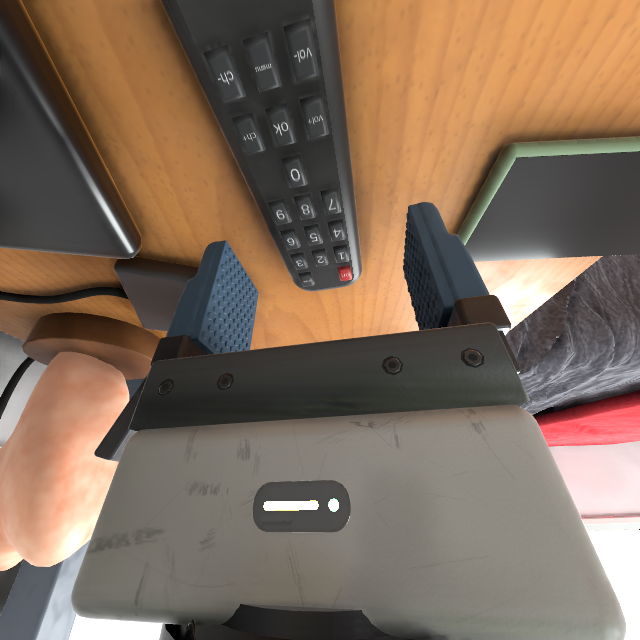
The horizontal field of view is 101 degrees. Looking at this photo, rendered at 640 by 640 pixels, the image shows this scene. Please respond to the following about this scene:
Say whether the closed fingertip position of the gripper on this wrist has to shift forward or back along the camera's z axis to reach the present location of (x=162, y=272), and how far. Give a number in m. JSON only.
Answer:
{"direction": "forward", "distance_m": 0.036}

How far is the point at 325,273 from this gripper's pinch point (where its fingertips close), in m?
0.033

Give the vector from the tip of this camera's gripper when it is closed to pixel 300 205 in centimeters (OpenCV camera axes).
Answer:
(-0.9, -2.0, -1.0)

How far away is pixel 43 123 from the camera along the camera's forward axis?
0.087 metres

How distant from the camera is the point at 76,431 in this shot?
197mm

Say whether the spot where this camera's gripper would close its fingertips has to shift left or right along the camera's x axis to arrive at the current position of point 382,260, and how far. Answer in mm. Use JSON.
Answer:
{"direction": "right", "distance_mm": 42}

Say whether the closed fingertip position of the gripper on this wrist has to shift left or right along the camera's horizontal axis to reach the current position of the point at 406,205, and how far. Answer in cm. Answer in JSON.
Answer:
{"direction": "right", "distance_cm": 4.6}

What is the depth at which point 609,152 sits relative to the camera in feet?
0.366

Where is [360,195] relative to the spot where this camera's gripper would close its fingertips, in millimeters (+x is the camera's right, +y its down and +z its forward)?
(20, -33, 7)

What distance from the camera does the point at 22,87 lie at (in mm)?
79

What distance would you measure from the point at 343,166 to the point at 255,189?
1.50 inches

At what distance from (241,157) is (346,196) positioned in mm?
45

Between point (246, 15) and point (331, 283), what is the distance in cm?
11.7

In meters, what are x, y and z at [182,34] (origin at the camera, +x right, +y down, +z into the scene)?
(-0.038, -0.079, 0.073)

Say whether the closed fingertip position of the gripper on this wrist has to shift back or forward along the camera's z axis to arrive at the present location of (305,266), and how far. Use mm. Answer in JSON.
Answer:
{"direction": "forward", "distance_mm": 24}

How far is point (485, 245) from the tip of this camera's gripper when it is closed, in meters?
0.102

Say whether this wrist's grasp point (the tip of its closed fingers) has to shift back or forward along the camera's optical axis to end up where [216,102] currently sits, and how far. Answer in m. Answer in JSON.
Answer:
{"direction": "back", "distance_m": 0.042}

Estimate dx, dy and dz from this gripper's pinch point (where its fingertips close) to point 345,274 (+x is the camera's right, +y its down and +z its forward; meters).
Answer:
(0.015, 0.004, 0.031)

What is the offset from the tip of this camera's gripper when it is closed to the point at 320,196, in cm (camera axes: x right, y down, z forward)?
(0.0, -2.3, -1.2)

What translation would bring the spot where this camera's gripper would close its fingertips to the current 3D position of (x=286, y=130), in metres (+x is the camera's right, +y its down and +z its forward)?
(-0.012, -0.035, -0.036)
